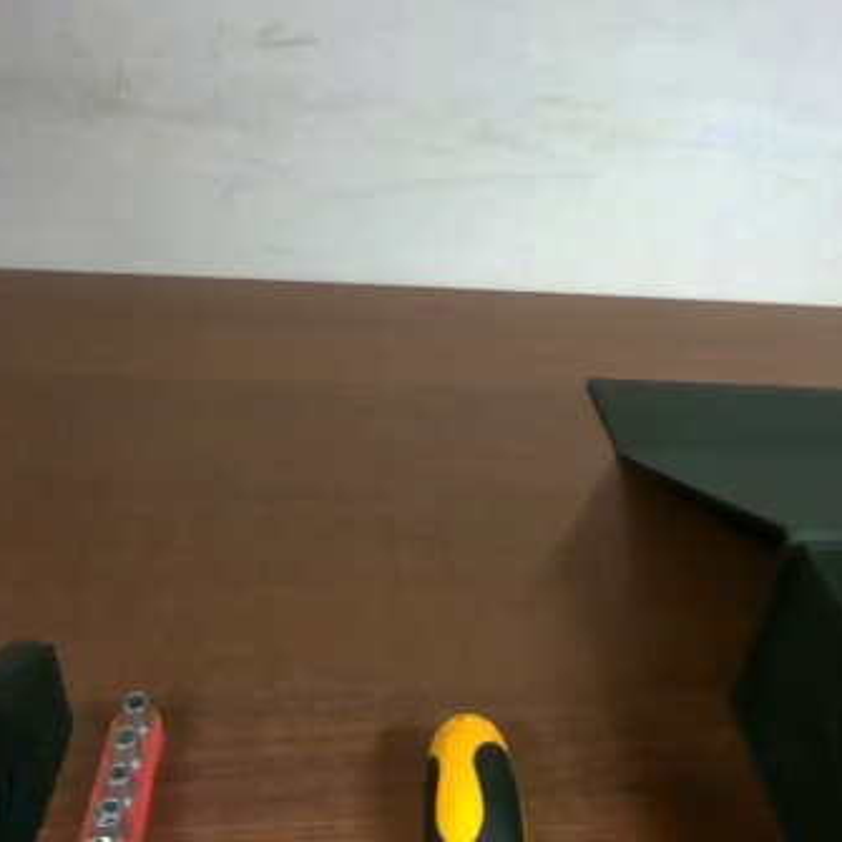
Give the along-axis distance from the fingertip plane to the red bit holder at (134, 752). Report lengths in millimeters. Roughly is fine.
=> 107 mm
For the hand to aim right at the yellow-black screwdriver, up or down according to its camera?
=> down
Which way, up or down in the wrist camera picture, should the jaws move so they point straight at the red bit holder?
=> down
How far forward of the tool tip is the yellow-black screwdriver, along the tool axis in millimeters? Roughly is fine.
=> 88 mm
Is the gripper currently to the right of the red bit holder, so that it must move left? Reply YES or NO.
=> YES
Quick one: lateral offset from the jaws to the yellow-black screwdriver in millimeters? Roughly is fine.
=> right: 5 mm
